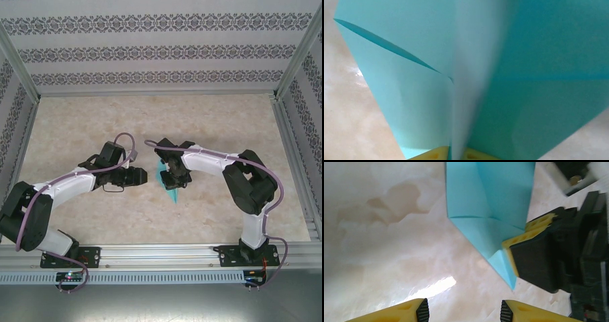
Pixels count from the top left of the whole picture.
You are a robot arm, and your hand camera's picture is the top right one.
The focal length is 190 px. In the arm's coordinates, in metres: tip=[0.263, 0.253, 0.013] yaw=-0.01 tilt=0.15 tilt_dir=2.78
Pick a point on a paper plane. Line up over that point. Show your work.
Paper plane: at (408, 62)
Where the gripper would land: (454, 147)
Offset right in the image ≈ -0.019 m
Offset up in the image ≈ 0.046 m
Image right, in the arm's axes = (cos(yaw), sin(yaw)) = (cos(-0.01), sin(-0.01)) = (1.000, -0.010)
Image up, in the arm's axes = (-sin(yaw), cos(yaw)) = (0.010, 1.000)
Move = offset right * image right + offset up * image up = -0.019 * (1.000, -0.010) + 0.046 * (0.010, 1.000) = (-0.019, 0.046) m
Target = tip + move = (0.263, 0.253) + (-0.019, 0.046) = (0.244, 0.299) m
Distance to move = sqrt((-0.019)^2 + 0.046^2) = 0.050 m
Lined up to begin with (within 0.02 m)? 0.050 >= 0.02, so no
